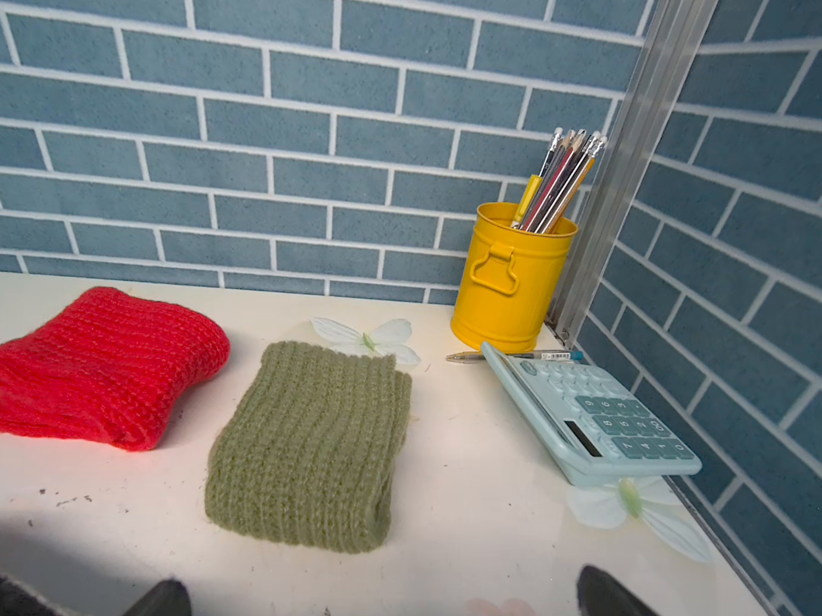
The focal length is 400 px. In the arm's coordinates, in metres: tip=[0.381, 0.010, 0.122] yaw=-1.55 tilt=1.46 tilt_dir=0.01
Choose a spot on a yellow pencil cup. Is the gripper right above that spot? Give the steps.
Yellow pencil cup: at (515, 263)
Spot straight below the gripper: below the image
Gap right in the image ≈ 0.131 m
Gap up in the image ≈ 0.295 m
Image right, in the arm's axes = (cos(yaw), sin(yaw)) = (cos(-1.55), sin(-1.55)) = (0.021, -1.000)
Image up, in the arm's axes = (-sin(yaw), cos(yaw)) = (1.000, 0.021)
Move = gap right × image right + gap up × image up = 0.131 × (0.021, -1.000) + 0.295 × (1.000, 0.021) = (0.298, -0.125) m
New position = tip + move = (0.381, 0.010) + (0.298, -0.125) = (0.679, -0.115) m
Length of the move = √(0.298² + (-0.125)²) = 0.323 m
Lined up (within 0.02 m)? 0.323 ≥ 0.02, so no
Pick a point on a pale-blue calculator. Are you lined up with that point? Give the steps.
Pale-blue calculator: at (606, 441)
Spot straight below the gripper: below the image
Gap right in the image ≈ 0.179 m
Gap up in the image ≈ 0.162 m
Image right, in the arm's axes = (cos(yaw), sin(yaw)) = (cos(-1.55), sin(-1.55)) = (0.021, -1.000)
Image up, in the arm's axes = (-sin(yaw), cos(yaw)) = (1.000, 0.021)
Move = gap right × image right + gap up × image up = 0.179 × (0.021, -1.000) + 0.162 × (1.000, 0.021) = (0.166, -0.176) m
New position = tip + move = (0.381, 0.010) + (0.166, -0.176) = (0.547, -0.166) m
Length of the move = √(0.166² + (-0.176)²) = 0.242 m
Lined up (within 0.02 m)? 0.242 ≥ 0.02, so no
